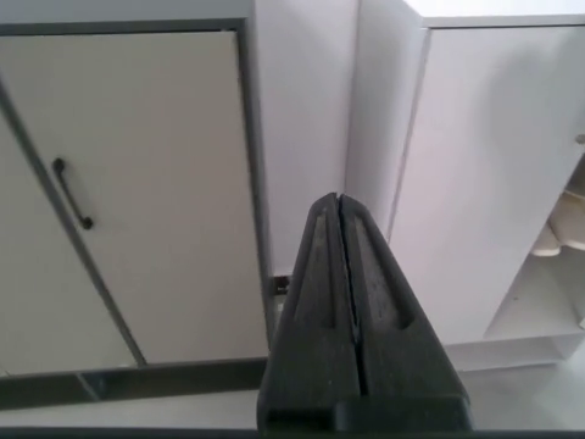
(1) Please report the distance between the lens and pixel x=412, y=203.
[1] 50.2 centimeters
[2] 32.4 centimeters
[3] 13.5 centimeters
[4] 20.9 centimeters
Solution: [1]
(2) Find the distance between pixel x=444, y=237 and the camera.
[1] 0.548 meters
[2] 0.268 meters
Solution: [1]
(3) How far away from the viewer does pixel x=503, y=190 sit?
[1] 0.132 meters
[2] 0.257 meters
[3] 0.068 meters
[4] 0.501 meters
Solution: [4]
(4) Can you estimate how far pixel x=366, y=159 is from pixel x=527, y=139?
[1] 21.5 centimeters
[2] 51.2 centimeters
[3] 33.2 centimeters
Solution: [1]
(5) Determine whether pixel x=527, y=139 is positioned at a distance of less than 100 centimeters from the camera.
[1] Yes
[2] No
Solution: [1]
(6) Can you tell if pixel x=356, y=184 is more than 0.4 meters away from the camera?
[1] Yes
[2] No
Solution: [1]
